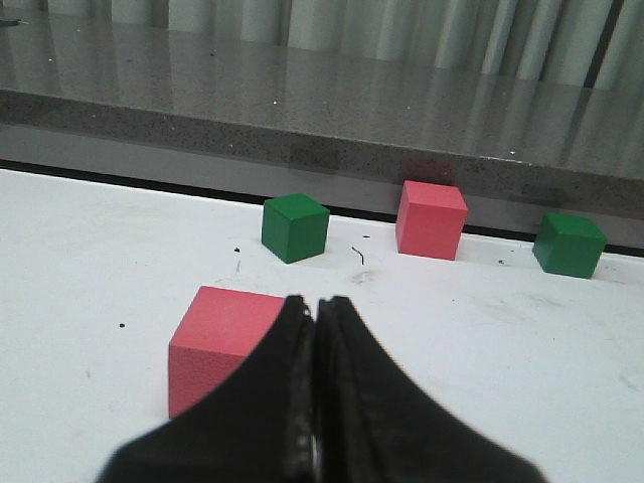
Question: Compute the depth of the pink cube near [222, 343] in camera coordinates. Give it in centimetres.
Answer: The depth is 28.3cm.

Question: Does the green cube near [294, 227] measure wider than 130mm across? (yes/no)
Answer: no

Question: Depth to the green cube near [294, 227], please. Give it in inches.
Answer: Close to 18.2in.

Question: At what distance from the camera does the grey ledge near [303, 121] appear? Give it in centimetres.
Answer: About 58.6cm.

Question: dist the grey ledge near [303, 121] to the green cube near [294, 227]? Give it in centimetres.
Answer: Best guess: 17.5cm.

